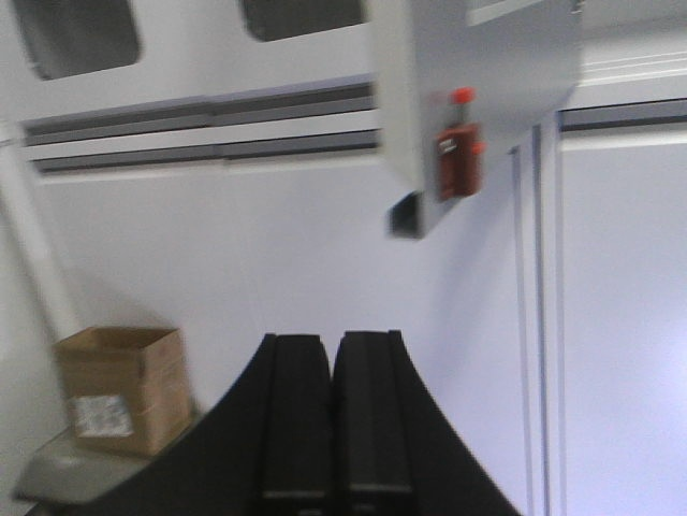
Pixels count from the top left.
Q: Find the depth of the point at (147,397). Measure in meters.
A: 1.030 m
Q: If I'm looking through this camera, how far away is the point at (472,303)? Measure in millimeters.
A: 795 mm
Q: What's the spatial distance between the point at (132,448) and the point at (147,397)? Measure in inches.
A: 4.9 in
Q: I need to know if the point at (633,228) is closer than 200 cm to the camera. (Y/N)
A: Y
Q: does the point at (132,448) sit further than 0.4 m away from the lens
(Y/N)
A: Y
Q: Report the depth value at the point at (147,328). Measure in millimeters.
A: 1128 mm
